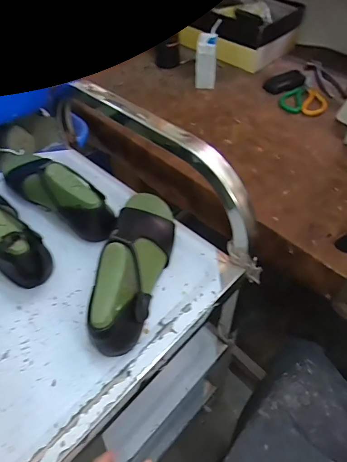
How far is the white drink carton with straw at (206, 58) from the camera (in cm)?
84.2
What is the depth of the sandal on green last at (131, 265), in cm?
44.6
